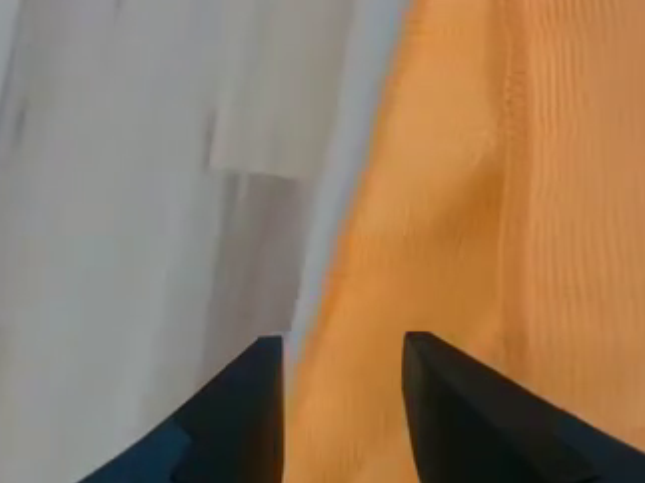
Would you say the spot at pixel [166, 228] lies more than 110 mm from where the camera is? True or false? true
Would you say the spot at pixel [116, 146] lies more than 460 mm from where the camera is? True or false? false
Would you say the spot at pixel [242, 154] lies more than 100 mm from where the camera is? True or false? true
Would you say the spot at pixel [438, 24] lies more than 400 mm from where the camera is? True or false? false
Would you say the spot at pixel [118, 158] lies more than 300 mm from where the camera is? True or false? false
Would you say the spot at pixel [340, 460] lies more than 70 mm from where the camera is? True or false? true
